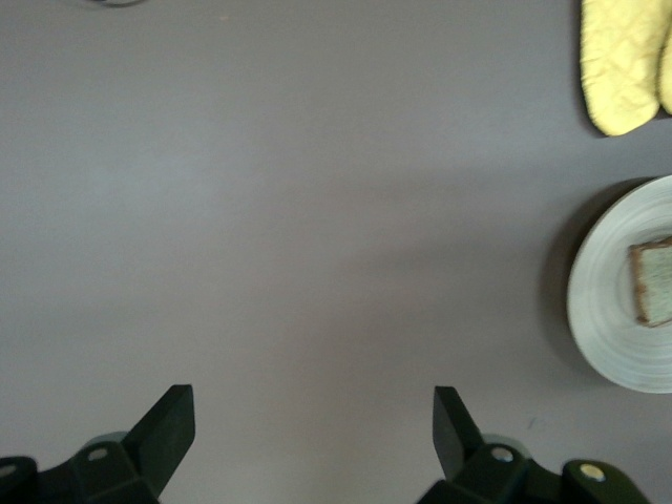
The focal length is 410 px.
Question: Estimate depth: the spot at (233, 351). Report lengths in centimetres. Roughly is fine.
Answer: about 54 centimetres

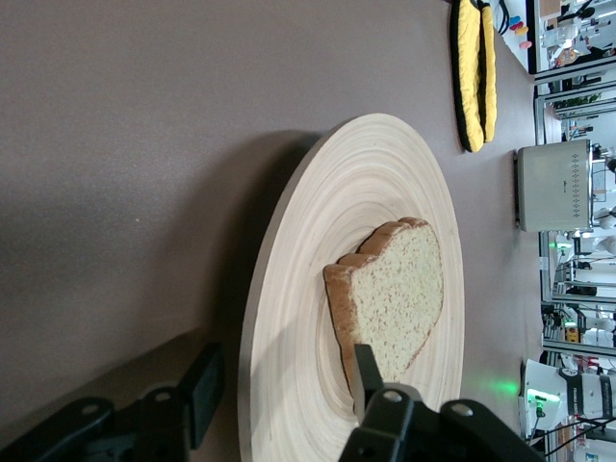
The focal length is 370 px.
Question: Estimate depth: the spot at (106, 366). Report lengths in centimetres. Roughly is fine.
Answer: about 14 centimetres

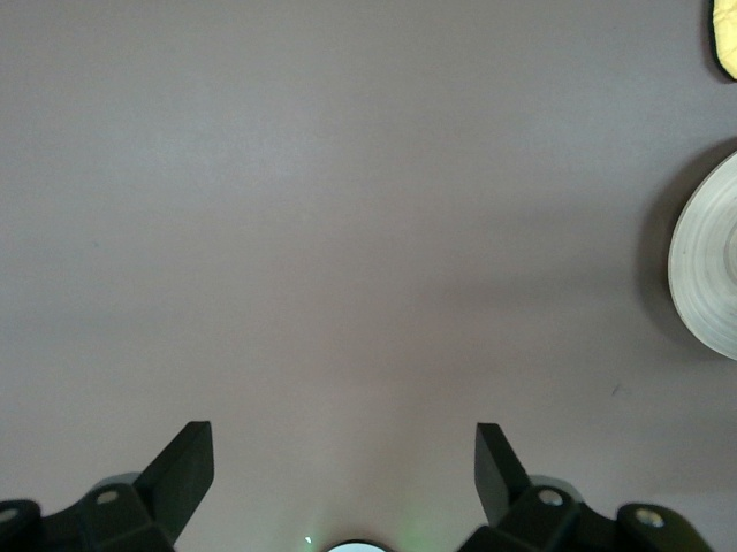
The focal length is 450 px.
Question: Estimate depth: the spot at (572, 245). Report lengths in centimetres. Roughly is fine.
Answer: about 59 centimetres

